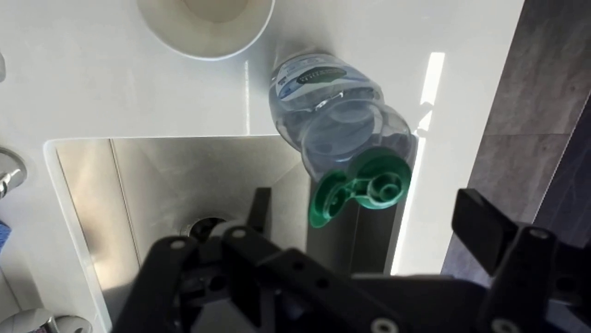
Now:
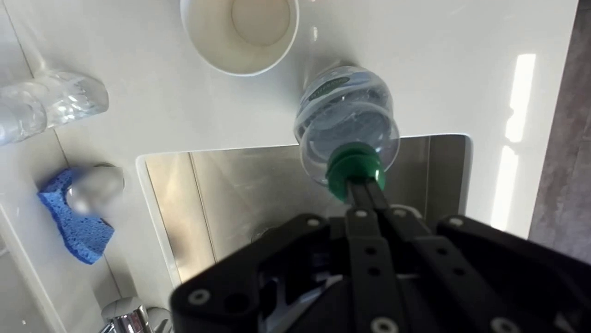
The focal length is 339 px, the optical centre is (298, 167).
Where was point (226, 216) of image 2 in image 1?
[152, 205]
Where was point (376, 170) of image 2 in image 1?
moved
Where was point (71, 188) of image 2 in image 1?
out of view
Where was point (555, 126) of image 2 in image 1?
hidden
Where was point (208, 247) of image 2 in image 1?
[129, 239]
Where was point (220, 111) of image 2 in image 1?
[158, 92]
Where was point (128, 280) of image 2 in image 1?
[30, 287]
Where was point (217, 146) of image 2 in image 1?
[153, 133]
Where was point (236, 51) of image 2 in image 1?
[187, 26]
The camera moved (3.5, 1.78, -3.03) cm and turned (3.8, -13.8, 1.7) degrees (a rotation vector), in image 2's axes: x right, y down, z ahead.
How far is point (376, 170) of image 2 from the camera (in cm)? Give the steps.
Same point in image 1: it moved, so can't triangulate
Estimated depth ≈ 17.5 cm
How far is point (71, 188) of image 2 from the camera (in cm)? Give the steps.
Same point in image 1: out of view, so can't triangulate
Estimated depth ≈ 38.8 cm
